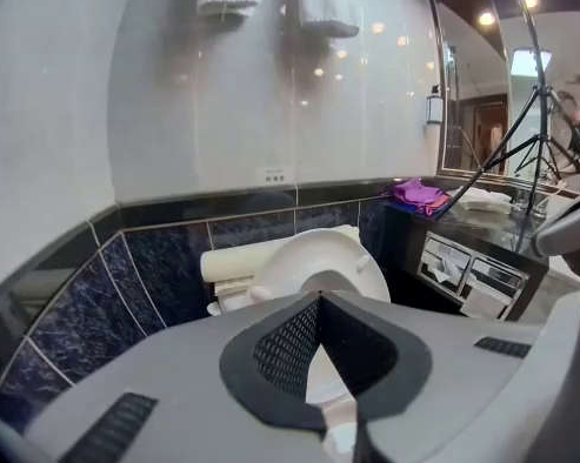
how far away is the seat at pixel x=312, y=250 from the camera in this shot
33.6 centimeters
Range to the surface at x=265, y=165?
42.3 centimeters
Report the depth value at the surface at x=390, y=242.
62.4 centimeters
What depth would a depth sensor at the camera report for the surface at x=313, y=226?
53.6 centimeters
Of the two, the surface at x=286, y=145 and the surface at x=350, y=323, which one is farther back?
The surface at x=286, y=145
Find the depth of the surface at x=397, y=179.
56.8 centimeters
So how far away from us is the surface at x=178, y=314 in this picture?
52.1 centimeters
